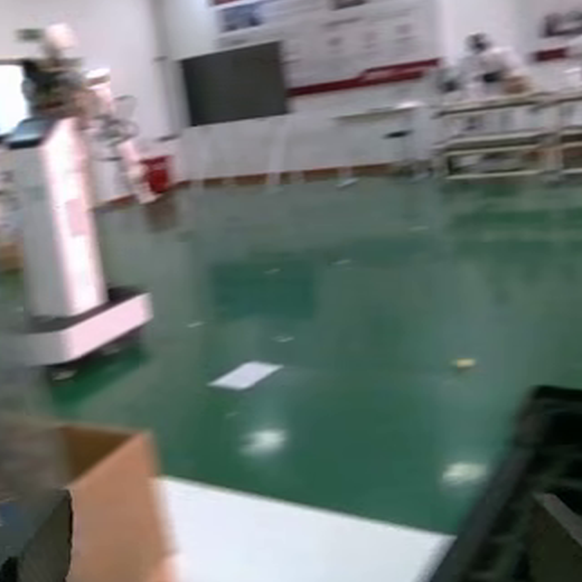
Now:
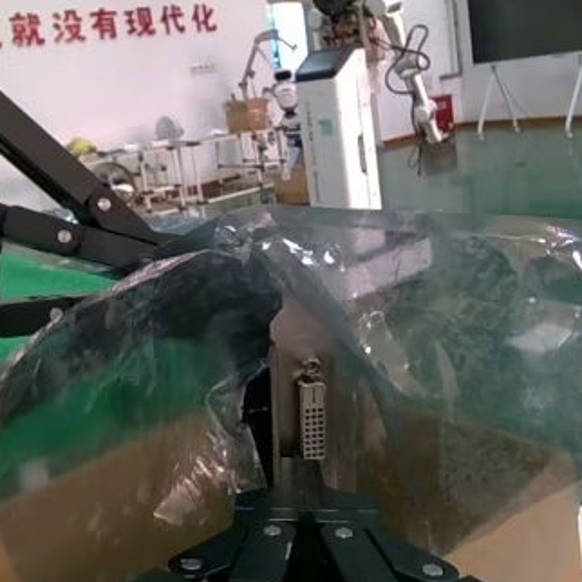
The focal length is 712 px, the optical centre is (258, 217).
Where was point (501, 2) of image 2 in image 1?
[210, 70]
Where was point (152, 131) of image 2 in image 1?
out of view
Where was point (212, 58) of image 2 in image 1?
out of view
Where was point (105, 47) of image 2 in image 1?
out of view
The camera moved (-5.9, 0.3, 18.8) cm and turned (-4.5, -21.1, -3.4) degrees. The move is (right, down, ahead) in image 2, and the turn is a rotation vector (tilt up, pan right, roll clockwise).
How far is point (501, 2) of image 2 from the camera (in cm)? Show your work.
Match in image 1: (210, 70)
Lens distortion: small
Corrected for the turn = (210, 70) rotated by (4.5, 21.1, 3.4) degrees = (492, 7)
Disparity in x = 492 - 501 = -9 px, too small to triangulate
Estimated depth ≈ 687.5 cm
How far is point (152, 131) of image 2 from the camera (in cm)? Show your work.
Match in image 1: out of view, so can't triangulate
Estimated depth ≈ 610.2 cm
